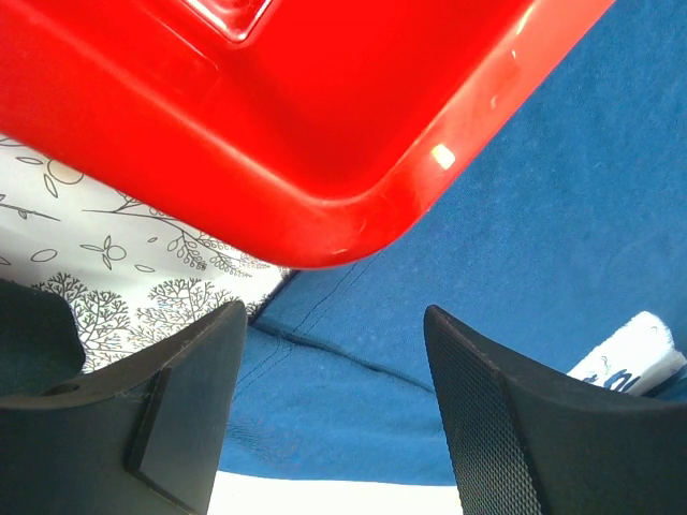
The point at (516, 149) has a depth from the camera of 176 mm.
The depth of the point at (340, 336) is 203 mm.
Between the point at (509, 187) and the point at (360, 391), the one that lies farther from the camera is the point at (360, 391).
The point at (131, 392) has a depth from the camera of 71 mm.
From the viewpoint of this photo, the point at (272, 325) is 181 mm away.
